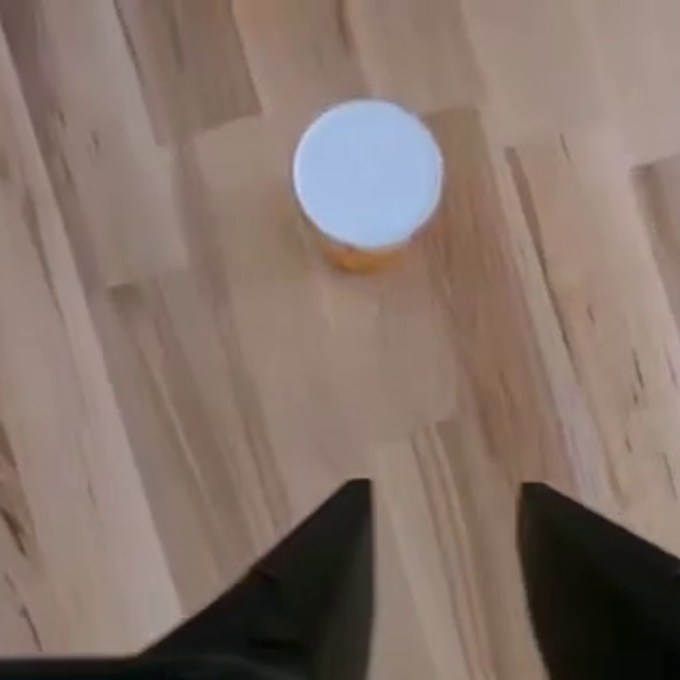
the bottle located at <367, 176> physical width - 0.046 meters
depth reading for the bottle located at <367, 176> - 0.211 meters
